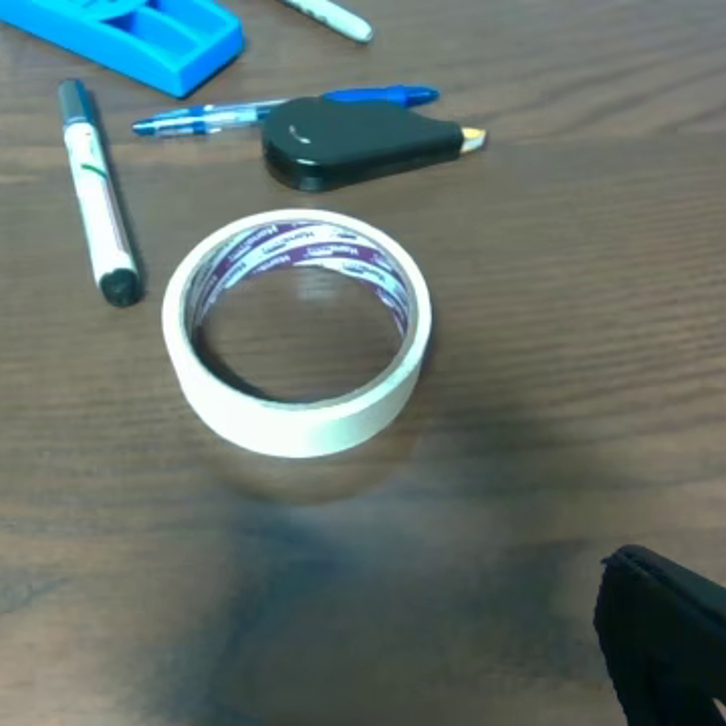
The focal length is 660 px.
Please tell me if, in the camera image, the end effector must shift up or down to be aimed at the blue pen seen at (x=202, y=119). Answer: up
How far ahead of your fingertips is the blue pen seen at (x=202, y=119), counting only the way the gripper faces? Answer: 250 millimeters
For the next grasp on the blue pen seen at (x=202, y=119), shift left or shift right? Answer: left
